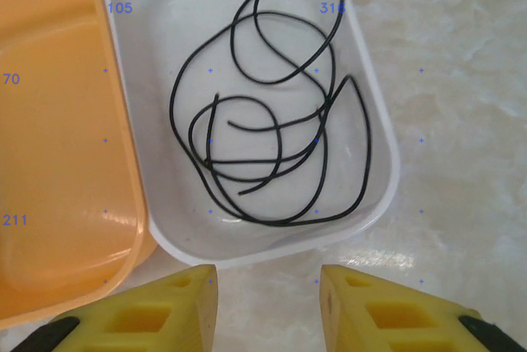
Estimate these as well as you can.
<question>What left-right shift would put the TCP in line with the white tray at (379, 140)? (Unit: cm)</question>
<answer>right by 7.1 centimetres</answer>
